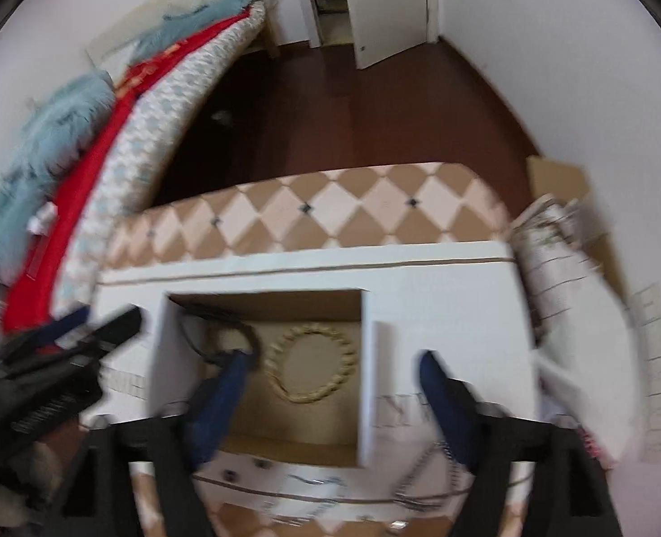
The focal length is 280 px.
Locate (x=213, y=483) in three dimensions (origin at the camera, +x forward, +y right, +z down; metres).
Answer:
(0.197, -0.119, 0.215)

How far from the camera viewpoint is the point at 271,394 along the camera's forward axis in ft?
0.76

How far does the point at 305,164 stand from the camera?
98.9 cm

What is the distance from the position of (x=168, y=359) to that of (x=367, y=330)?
0.18 meters

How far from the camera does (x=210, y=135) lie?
1211 mm

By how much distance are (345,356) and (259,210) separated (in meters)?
0.20

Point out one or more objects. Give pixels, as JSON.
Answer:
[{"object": "silver chain", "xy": [417, 483]}, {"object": "beaded bracelet", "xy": [310, 364]}]

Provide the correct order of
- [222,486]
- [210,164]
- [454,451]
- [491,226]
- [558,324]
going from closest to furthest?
[454,451] < [222,486] < [491,226] < [558,324] < [210,164]

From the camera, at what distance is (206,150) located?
3.790 feet

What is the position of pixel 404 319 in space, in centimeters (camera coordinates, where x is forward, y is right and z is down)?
(24.5, 6.8, 4.7)

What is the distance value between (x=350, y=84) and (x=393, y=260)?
53.34 inches

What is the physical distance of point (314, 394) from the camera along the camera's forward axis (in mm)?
224

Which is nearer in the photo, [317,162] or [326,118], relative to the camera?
[317,162]

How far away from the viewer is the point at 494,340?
221 mm

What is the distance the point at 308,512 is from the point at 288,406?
0.11 metres

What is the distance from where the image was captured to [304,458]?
157 mm

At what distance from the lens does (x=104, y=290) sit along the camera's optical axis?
0.33 metres

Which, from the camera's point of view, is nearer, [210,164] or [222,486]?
[222,486]
